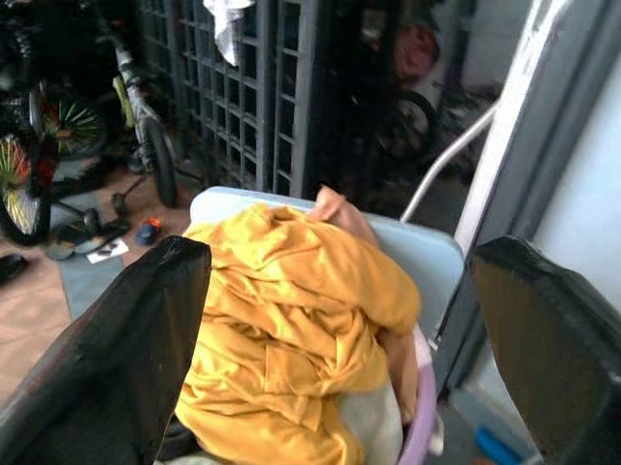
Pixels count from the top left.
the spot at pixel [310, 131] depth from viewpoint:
116.9 centimeters
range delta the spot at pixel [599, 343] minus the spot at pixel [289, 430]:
-23.6 centimeters
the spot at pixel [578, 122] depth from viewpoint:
60.2 centimeters
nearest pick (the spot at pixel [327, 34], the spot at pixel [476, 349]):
The spot at pixel [476, 349]
